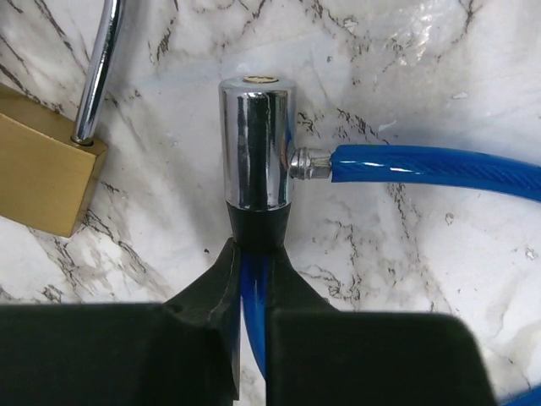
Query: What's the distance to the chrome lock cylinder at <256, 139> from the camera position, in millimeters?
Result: 105
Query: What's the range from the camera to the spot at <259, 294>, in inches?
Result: 5
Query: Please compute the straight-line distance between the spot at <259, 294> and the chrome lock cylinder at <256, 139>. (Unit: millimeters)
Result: 59
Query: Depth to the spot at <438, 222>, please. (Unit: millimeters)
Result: 139
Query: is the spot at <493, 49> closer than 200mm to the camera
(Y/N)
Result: Y
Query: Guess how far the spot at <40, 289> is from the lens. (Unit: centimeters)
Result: 18
